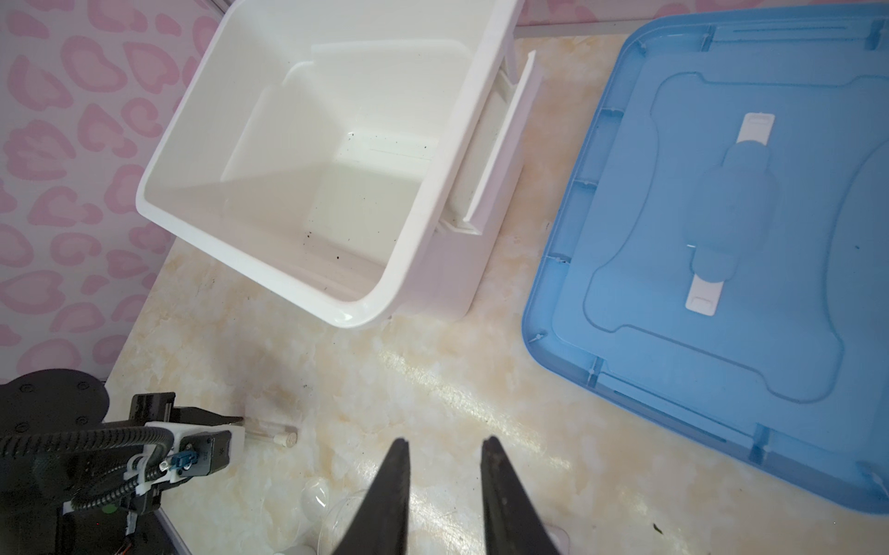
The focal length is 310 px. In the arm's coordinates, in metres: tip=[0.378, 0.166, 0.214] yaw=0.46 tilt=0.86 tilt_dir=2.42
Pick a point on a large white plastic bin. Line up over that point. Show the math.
Large white plastic bin: pixel (334, 166)
Where the gripper would land: (532, 409)
Error right in the image ≈ -0.247 m
Error up in the image ≈ 0.301 m
Image right, in the arm's axes = (cos(yaw), sin(yaw)) = (cos(0.46), sin(0.46)) = (0.896, 0.444)
Image up, in the arm's axes = (-sin(yaw), cos(yaw)) = (-0.444, 0.896)
Move = error right × image right + error up × image up = -0.247 × (0.896, 0.444) + 0.301 × (-0.444, 0.896) = (-0.355, 0.160) m
Goal = tip + move = (0.378, 0.166) + (-0.355, 0.160) = (0.023, 0.326) m
Distance to move = √((-0.355)² + 0.160²) = 0.389 m
Lined up to begin with (within 0.02 m)? 0.389 ≥ 0.02, so no
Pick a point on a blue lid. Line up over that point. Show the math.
Blue lid: pixel (729, 181)
Where the gripper would land: (532, 409)
Error right in the image ≈ 0.172 m
Error up in the image ≈ 0.166 m
Image right, in the arm's axes = (cos(yaw), sin(yaw)) = (cos(0.46), sin(0.46)) = (0.896, 0.444)
Image up, in the arm's axes = (-sin(yaw), cos(yaw)) = (-0.444, 0.896)
Move = error right × image right + error up × image up = 0.172 × (0.896, 0.444) + 0.166 × (-0.444, 0.896) = (0.080, 0.225) m
Goal = tip + move = (0.378, 0.166) + (0.080, 0.225) = (0.458, 0.391) m
Distance to move = √(0.080² + 0.225²) = 0.239 m
Lined up to begin with (within 0.02 m)? 0.239 ≥ 0.02, so no
